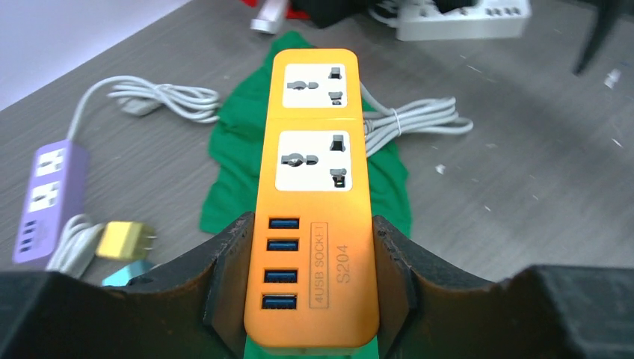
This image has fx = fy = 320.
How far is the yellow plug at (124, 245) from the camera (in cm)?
34.4
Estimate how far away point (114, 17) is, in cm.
52.7
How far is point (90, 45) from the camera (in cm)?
53.4
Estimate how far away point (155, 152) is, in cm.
42.6
